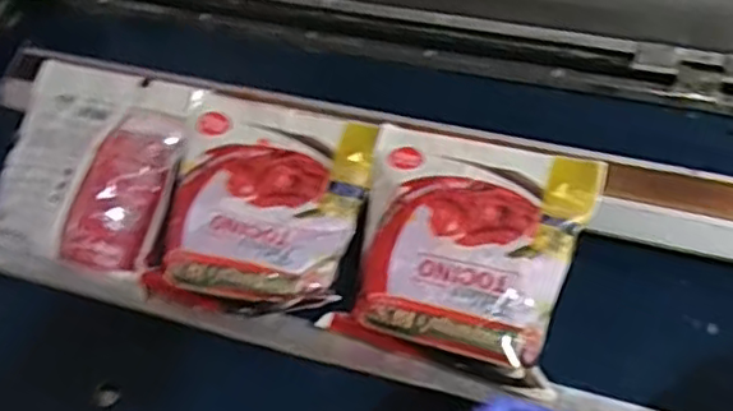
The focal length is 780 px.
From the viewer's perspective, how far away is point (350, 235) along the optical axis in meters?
0.53

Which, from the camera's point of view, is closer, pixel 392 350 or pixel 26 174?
pixel 392 350

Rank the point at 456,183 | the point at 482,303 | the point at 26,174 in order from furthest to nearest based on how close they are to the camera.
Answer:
1. the point at 26,174
2. the point at 456,183
3. the point at 482,303

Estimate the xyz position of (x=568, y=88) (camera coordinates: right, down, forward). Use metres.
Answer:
(0.149, -0.086, 0.574)

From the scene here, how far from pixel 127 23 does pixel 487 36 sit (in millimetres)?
342

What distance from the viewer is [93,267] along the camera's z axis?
21.18 inches

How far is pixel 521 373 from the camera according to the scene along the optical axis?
454mm

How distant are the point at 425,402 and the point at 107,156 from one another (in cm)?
28.7

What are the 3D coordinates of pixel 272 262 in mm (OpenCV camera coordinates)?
(-60, 36, 500)

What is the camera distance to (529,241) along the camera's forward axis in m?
0.47

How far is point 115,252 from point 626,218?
13.62 inches

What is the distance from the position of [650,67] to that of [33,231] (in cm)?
45.8

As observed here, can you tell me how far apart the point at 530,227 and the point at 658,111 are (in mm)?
148

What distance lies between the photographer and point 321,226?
520mm

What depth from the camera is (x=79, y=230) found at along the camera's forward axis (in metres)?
0.54

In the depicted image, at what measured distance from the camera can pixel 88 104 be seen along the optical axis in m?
0.60

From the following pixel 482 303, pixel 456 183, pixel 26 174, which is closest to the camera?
pixel 482 303

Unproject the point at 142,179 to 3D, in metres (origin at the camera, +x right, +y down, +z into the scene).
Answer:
(-0.160, -0.019, 0.555)

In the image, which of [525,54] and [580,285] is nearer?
[580,285]

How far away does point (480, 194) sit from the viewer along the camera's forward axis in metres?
0.50

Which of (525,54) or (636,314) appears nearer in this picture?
(636,314)

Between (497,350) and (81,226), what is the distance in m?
0.29

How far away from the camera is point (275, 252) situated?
1.649ft
